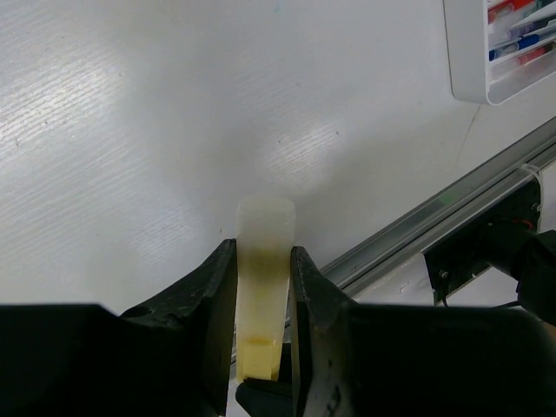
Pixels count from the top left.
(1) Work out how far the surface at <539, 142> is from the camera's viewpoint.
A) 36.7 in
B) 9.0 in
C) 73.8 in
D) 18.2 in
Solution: D
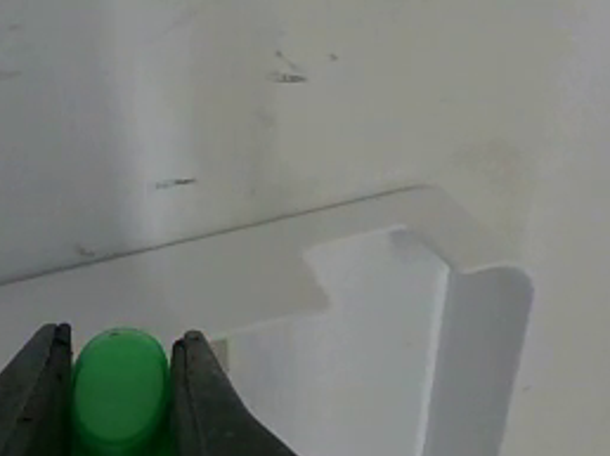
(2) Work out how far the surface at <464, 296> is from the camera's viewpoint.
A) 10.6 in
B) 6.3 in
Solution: A
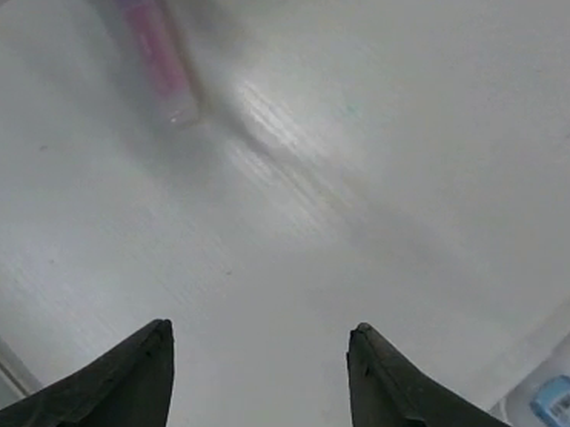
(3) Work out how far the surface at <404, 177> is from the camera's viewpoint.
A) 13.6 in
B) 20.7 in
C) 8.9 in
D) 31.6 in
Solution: A
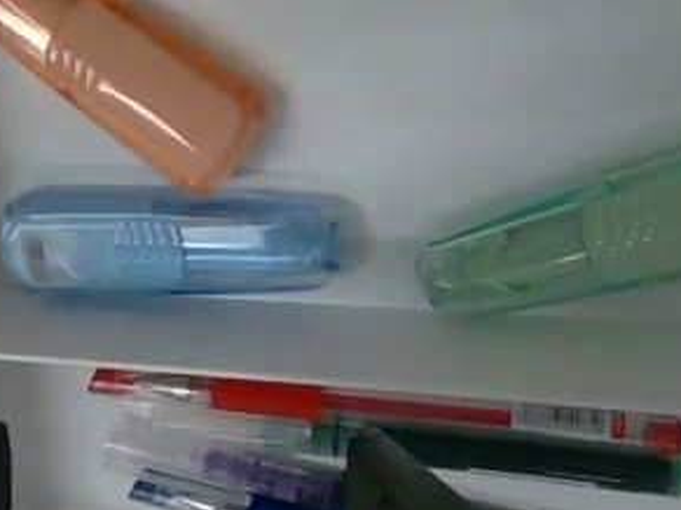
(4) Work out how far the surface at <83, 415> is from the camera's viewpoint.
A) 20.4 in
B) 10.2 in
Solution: B
